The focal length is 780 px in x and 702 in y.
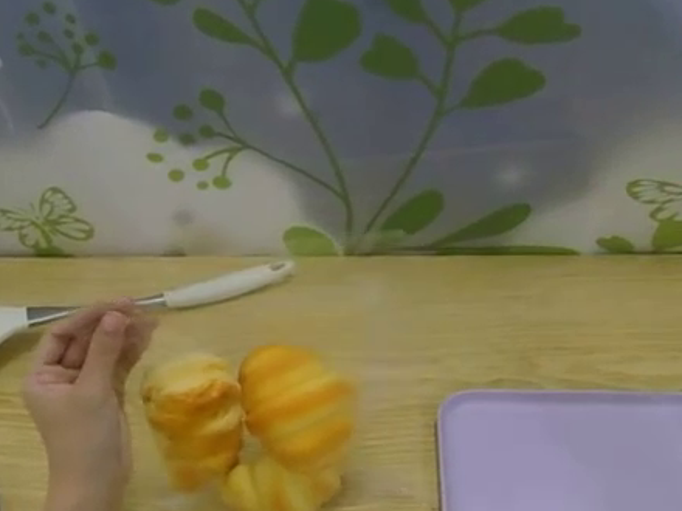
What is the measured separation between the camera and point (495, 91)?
598 mm

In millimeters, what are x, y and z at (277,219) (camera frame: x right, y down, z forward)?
(-61, -39, 736)

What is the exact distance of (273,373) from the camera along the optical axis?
48.9 centimetres

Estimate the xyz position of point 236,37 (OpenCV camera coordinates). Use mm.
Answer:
(-80, -185, 583)

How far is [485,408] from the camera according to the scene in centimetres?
61.0

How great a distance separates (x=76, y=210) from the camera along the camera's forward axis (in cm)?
72.9

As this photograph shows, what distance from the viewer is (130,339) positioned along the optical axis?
459 millimetres

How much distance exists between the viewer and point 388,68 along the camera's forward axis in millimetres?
590

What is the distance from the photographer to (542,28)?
549 millimetres

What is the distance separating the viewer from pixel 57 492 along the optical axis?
0.43m

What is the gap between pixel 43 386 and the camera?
440mm

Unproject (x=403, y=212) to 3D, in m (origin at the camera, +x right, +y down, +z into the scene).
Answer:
(0.056, -0.044, 0.710)
